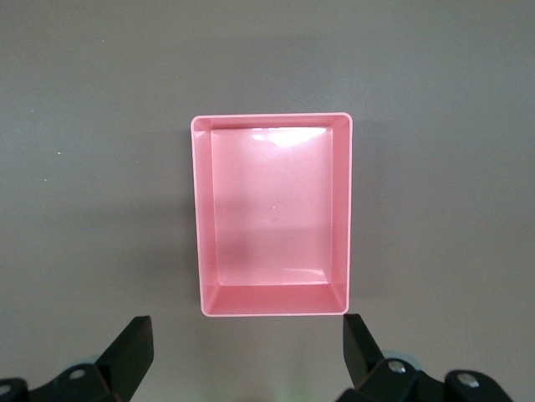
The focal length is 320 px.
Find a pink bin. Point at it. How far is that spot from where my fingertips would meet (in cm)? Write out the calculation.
Where the fingertips would meet: pixel (248, 320), depth ~ 16.4 cm
Pink bin: pixel (272, 173), depth ~ 59.3 cm
Forward = object depth - fingertip depth = 59.3 - 16.4 = 42.9 cm
Right of the fingertips ~ 1.5 cm
Down from the fingertips ~ -11.2 cm
Straight-line distance = sqrt(forward**2 + right**2 + down**2) = sqrt(42.9**2 + 1.5**2 + (-11.2)**2) = 44.4 cm
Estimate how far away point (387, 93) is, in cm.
56.2
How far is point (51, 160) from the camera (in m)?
0.591
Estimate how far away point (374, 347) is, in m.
0.117
